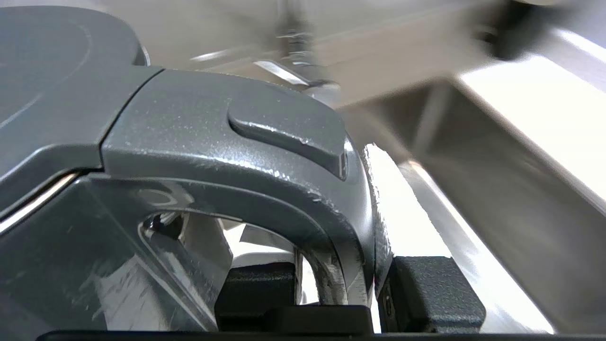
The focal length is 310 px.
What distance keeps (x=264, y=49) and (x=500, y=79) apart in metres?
0.37

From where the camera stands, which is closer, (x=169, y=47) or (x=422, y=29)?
(x=169, y=47)

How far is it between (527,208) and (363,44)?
0.35m

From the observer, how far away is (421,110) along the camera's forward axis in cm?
50.7

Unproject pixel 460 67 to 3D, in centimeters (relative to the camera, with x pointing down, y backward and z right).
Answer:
(-17.9, -50.0, 25.9)

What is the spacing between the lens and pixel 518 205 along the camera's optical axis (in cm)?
44.4

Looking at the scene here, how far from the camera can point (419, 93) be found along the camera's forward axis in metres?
0.49

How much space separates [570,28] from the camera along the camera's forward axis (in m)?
0.46

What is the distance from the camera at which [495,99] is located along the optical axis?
459 mm

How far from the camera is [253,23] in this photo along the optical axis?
40.9 centimetres

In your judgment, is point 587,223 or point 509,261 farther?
point 509,261

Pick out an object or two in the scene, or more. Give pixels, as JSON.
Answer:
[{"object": "electric kettle", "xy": [227, 141]}]

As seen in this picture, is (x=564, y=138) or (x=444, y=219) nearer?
(x=564, y=138)

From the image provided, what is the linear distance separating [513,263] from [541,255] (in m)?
0.06

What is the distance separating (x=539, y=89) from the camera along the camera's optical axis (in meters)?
0.47

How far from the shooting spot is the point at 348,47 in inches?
19.43

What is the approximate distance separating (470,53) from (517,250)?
0.33 meters

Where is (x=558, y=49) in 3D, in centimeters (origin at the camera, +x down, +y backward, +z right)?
(-20.0, -47.8, 40.2)
